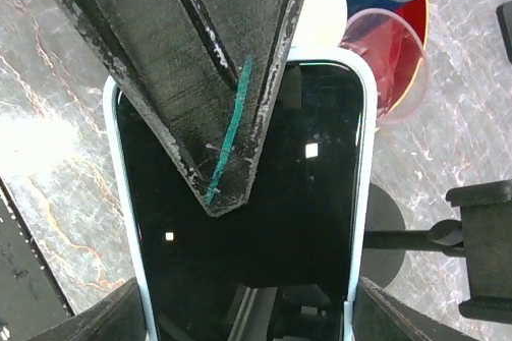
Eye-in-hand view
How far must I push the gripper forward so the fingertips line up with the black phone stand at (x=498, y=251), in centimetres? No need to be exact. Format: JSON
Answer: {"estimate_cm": 5}
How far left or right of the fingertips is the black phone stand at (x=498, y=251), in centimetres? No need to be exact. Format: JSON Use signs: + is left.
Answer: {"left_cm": -13}
